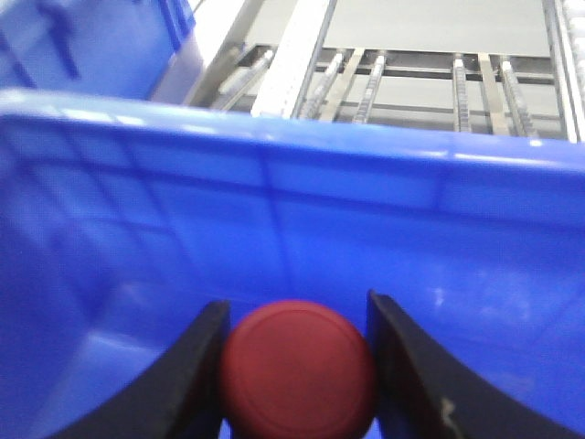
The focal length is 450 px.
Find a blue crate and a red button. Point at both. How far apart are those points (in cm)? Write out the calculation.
Blue crate: pixel (111, 48), depth ~ 38.1 cm
Red button: pixel (297, 369), depth ~ 10.0 cm
Offset in the image plane ~ 22.8 cm
Depth offset = 38.1 - 10.0 = 28.1 cm
Distance = sqrt(offset in the image plane**2 + depth offset**2) = sqrt(22.8**2 + 28.1**2) = 36.2 cm
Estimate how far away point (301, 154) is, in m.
0.180
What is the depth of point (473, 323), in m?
0.250
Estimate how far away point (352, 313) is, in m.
0.275
